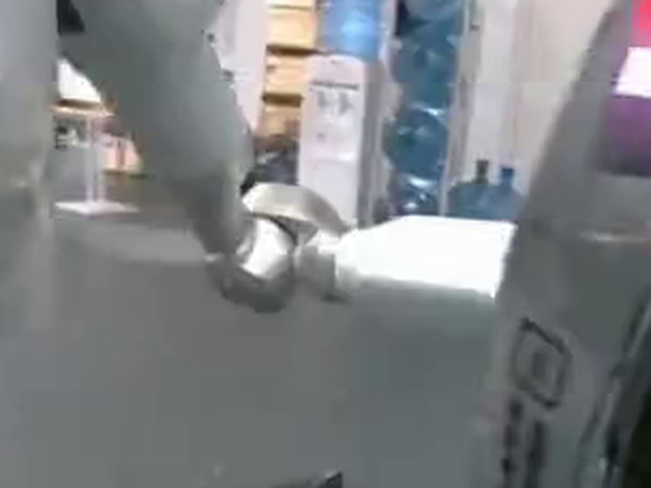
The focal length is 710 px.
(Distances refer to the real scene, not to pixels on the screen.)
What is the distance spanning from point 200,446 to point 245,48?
239.7 cm

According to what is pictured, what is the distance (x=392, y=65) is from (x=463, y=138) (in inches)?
17.46

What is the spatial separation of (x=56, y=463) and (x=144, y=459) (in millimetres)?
136

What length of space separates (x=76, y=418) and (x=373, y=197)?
6.637 feet

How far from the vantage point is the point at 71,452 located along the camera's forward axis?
1305 mm

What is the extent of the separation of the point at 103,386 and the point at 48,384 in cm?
10.7

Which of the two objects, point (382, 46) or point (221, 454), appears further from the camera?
point (382, 46)

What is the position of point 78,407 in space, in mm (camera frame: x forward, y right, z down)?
(1483, -476, 325)

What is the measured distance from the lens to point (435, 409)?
1610 mm

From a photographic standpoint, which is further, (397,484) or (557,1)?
(557,1)

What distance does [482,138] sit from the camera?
3.31m

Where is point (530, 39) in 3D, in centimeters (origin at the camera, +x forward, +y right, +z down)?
(321.7, 93.3, -93.3)

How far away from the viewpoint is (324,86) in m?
3.22

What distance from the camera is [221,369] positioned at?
1.75 metres

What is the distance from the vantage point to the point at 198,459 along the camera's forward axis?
1311 millimetres

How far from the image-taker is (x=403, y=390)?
170.3cm

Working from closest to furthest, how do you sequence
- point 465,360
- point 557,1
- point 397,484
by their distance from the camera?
1. point 397,484
2. point 465,360
3. point 557,1

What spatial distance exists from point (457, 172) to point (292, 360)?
166.1cm

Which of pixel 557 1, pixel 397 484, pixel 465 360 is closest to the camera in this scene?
pixel 397 484

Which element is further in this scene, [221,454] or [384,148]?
[384,148]

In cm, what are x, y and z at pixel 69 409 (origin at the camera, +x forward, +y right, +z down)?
(147.1, -48.8, 32.6)

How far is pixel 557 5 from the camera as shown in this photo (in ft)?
10.38

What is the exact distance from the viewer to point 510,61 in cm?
323.4
